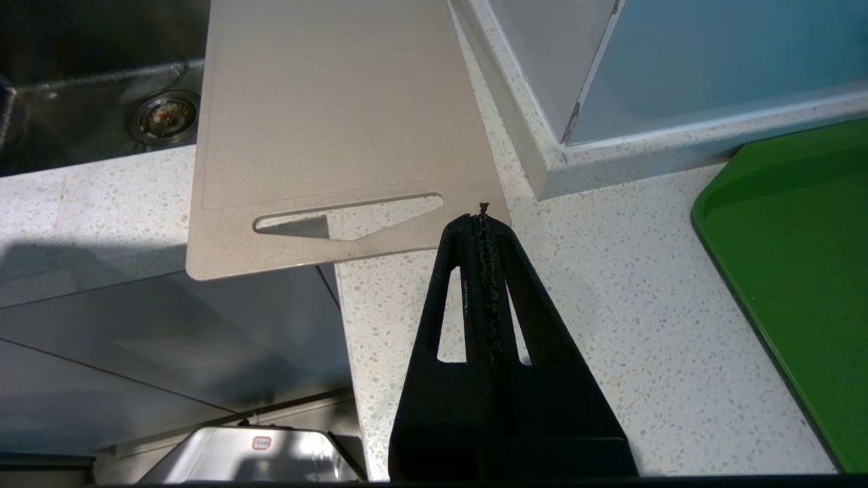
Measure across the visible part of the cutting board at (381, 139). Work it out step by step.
Physical size: about 24.0 cm
Opposite edges: (198, 139), (487, 139)
Apparent size = 487 - 198 = 289 px
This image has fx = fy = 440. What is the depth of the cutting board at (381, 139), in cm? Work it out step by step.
Depth = focal length * physical size / apparent size = 440 * 24.0 / 289 = 36.5 cm
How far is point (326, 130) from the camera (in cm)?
36.3
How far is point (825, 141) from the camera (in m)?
0.326
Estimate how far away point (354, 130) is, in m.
0.362
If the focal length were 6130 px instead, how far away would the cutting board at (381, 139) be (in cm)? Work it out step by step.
Depth = focal length * physical size / apparent size = 6130 * 24.0 / 289 = 509.1 cm
